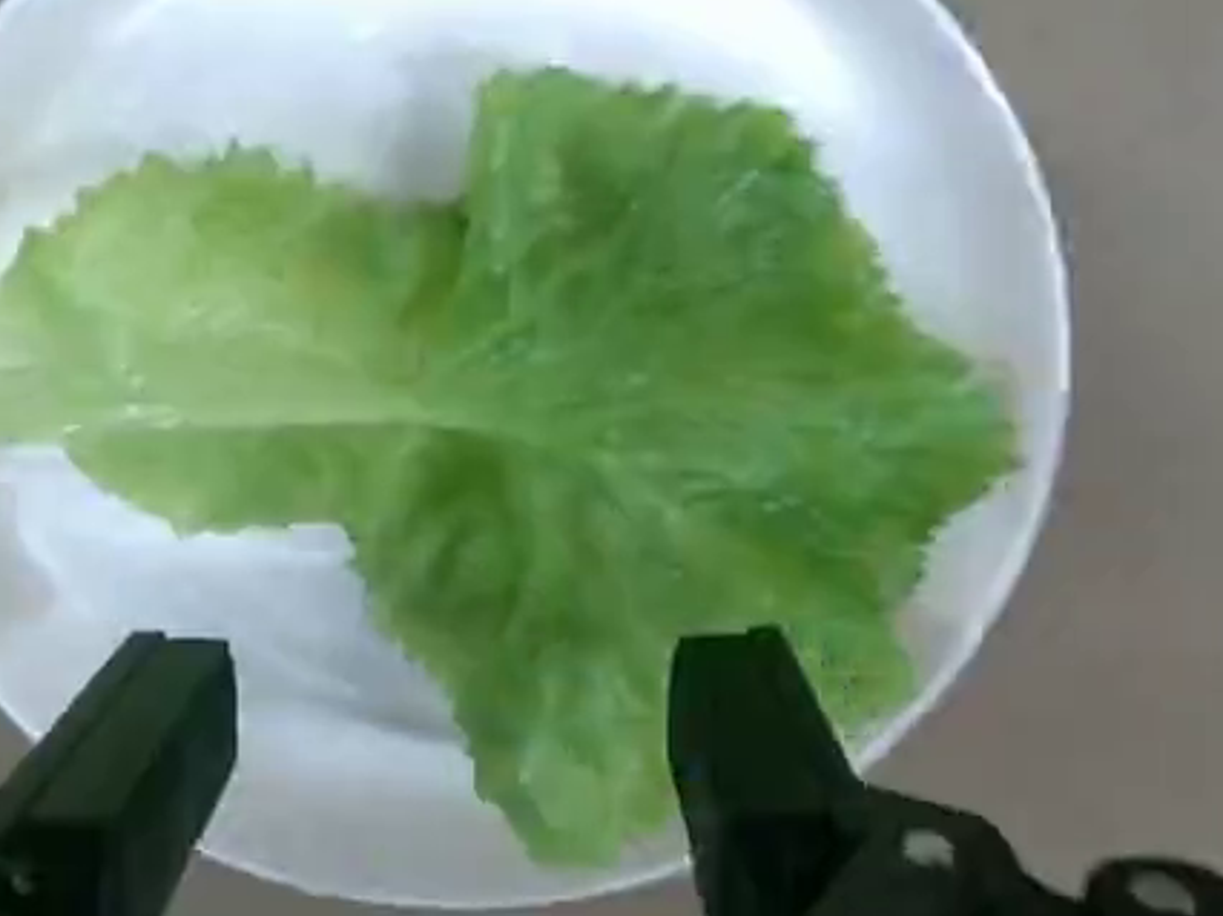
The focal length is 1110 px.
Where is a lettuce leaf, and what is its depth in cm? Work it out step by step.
Pixel: (615, 406)
Edges: (176, 163), (898, 644)
Apparent span = sqrt((898 - 176)**2 + (644 - 163)**2) = 868 px
True span ~ 14.5 cm
Distance = focal length * true span / apparent span = 1110 * 14.5 / 868 = 18.5 cm
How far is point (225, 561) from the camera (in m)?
0.192
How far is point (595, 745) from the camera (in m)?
0.187
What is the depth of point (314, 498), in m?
0.183
